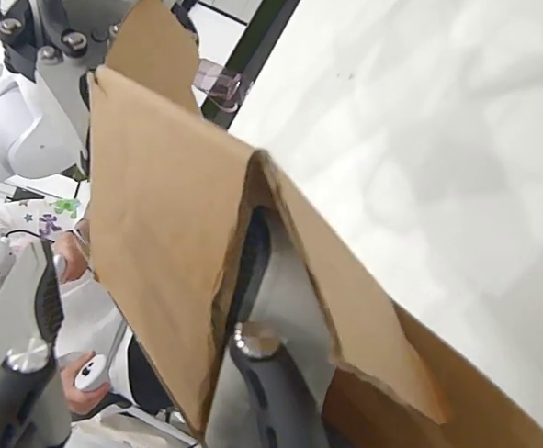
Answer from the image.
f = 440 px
[request] What is the distance between the camera and the surface at (423, 237)?
[reply] roughly 12.0 inches
[request] whats closer to the camera the surface at (525, 20) or the surface at (29, 397)
[reply] the surface at (29, 397)
[request] Guess how far the surface at (499, 193) is from the lens.
[reply] roughly 10.6 inches
[request] Distance of the surface at (311, 395) from camera < 1.7 inches?
[reply] no
